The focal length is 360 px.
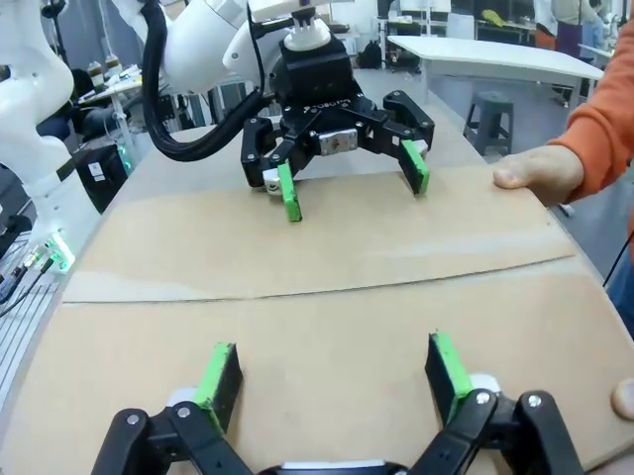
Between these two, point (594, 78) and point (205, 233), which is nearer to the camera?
point (205, 233)

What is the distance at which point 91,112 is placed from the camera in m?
2.00

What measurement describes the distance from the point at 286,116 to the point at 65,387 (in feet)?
0.80

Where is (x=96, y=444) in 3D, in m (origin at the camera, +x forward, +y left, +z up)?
(0.113, 0.093, -0.084)

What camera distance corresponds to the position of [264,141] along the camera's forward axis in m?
0.28

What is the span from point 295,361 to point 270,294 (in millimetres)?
43

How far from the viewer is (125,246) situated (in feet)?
0.71

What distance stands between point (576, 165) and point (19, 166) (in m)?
0.75

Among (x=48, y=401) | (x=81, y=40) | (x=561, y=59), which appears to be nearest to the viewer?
(x=48, y=401)

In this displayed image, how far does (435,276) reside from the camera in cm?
18.9

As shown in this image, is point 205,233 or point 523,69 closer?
point 205,233

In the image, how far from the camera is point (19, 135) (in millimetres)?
398

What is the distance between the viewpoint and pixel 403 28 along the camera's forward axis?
150.15 inches

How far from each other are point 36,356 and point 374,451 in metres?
0.18

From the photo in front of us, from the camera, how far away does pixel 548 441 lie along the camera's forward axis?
0.07 m

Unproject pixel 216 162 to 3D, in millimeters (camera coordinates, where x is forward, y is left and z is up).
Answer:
(568, 168, 138)

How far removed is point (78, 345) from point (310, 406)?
128mm

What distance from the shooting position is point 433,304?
0.569ft

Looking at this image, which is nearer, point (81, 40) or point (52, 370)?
point (52, 370)

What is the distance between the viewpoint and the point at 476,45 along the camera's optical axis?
1440 millimetres

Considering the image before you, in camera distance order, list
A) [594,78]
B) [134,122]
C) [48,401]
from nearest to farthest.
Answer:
[48,401] < [594,78] < [134,122]

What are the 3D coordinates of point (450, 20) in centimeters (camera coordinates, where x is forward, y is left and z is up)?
(353.9, -161.8, 275.1)

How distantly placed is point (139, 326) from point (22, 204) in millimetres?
3308
